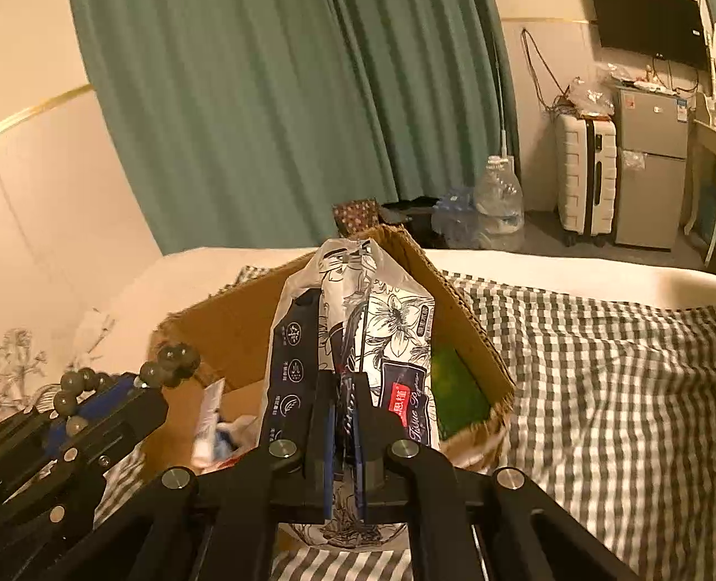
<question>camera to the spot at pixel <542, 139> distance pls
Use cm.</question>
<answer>About 158.5 centimeters</answer>
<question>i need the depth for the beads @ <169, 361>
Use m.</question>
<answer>About 0.123 meters</answer>
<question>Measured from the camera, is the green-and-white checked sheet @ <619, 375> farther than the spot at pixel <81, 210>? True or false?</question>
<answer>False</answer>
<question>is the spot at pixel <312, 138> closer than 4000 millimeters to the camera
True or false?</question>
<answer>True</answer>
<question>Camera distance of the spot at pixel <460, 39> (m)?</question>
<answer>About 1.476 meters</answer>
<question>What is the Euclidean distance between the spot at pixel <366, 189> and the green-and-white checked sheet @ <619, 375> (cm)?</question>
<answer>About 198.9 centimeters</answer>
